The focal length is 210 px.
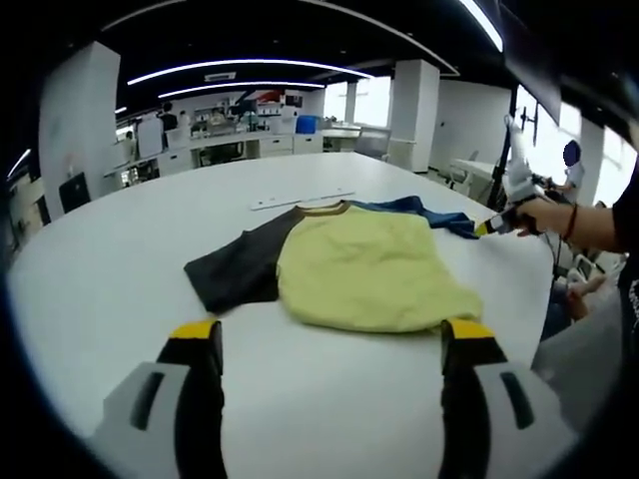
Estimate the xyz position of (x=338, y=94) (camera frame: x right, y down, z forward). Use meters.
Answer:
(0.340, -4.734, 5.988)

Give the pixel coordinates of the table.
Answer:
(100, 289)

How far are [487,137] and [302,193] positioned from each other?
493.6 centimetres

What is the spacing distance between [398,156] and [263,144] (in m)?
2.810

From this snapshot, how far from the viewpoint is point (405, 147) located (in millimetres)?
3691

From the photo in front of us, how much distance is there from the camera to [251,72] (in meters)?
4.641

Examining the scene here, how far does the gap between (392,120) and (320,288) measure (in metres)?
4.976

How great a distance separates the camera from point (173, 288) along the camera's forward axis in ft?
0.783

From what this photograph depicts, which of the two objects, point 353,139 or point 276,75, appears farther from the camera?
point 276,75

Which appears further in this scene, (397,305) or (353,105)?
(353,105)

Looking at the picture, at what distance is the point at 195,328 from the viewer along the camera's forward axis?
8.1 cm

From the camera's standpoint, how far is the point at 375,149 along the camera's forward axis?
261.3 centimetres

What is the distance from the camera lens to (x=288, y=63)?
13.206 feet

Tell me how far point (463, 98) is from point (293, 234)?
551.5cm

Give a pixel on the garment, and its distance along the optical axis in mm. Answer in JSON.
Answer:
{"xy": [369, 264], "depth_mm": 316}

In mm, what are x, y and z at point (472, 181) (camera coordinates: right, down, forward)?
(1676, -619, 1981)

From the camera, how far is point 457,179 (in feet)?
8.656

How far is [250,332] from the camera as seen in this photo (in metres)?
0.205

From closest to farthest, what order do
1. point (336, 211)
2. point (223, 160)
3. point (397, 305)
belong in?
point (397, 305) → point (336, 211) → point (223, 160)
